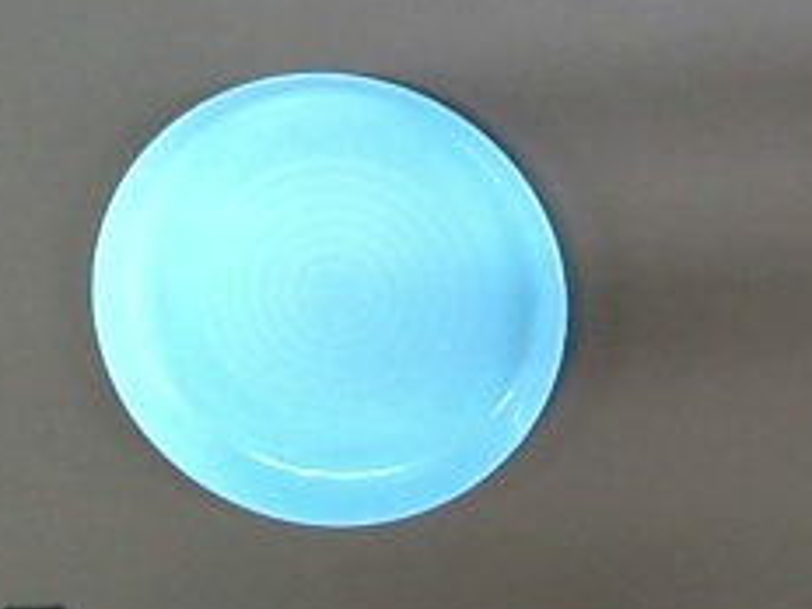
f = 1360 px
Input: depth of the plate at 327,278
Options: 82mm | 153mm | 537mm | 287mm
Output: 537mm
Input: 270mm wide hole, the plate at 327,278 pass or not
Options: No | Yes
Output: Yes
